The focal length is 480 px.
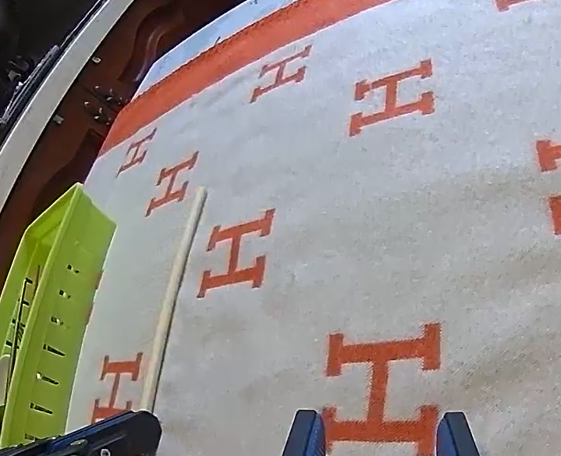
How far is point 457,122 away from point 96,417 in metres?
0.258

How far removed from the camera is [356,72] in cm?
27.2

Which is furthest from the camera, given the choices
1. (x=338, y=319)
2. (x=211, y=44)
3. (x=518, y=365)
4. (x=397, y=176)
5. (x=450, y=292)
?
(x=211, y=44)

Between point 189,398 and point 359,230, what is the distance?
11.1cm

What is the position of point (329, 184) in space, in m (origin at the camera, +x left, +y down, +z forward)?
(-0.023, -0.021, 0.229)

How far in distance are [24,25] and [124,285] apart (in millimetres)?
861

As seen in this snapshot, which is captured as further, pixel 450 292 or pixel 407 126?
pixel 407 126

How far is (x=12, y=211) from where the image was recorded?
553 millimetres

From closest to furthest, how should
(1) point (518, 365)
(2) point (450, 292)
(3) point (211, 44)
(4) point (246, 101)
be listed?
(1) point (518, 365), (2) point (450, 292), (4) point (246, 101), (3) point (211, 44)

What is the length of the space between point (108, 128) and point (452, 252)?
25.99 inches

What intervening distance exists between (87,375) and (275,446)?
0.181 m

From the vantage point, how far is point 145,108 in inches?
19.67

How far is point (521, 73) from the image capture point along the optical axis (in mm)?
190

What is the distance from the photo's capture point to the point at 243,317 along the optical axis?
0.219m

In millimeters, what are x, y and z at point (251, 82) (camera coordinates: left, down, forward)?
(25, -111, 355)

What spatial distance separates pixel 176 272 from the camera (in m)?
0.275

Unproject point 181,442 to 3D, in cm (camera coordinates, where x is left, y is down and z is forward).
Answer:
(5.0, 9.6, 20.5)

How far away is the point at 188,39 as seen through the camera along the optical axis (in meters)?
0.575

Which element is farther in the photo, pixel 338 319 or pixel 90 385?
pixel 90 385

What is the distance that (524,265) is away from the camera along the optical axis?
0.471ft

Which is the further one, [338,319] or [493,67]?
[493,67]

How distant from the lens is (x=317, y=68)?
0.992 feet

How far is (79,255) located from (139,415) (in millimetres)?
170
